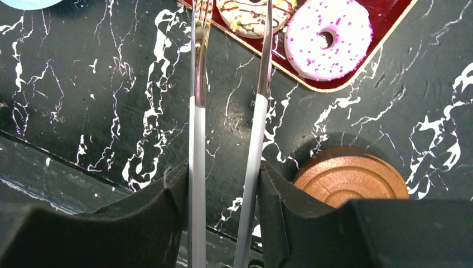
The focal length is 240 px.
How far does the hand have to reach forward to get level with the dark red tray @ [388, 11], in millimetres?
Estimated 129 millimetres.
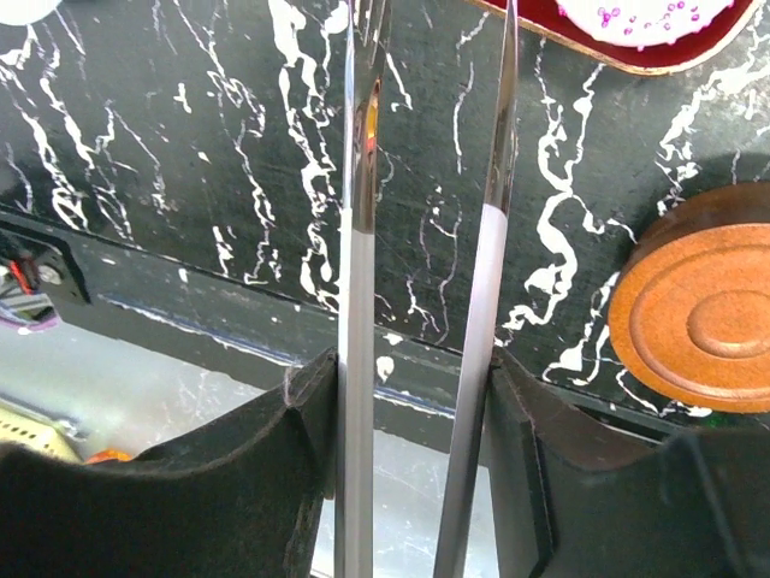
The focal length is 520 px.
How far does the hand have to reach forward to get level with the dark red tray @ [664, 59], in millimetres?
Estimated 97 millimetres.
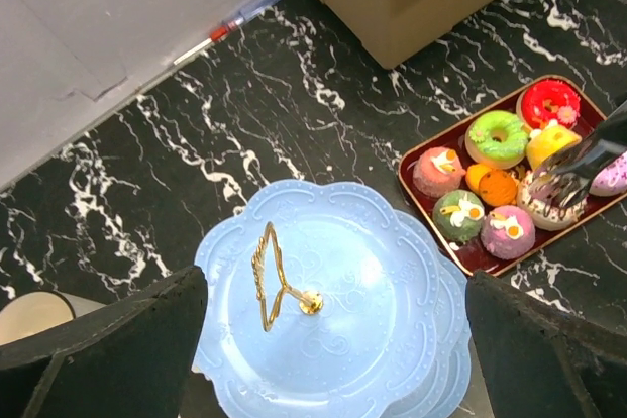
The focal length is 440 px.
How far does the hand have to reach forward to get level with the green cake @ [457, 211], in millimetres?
Estimated 216 millimetres.
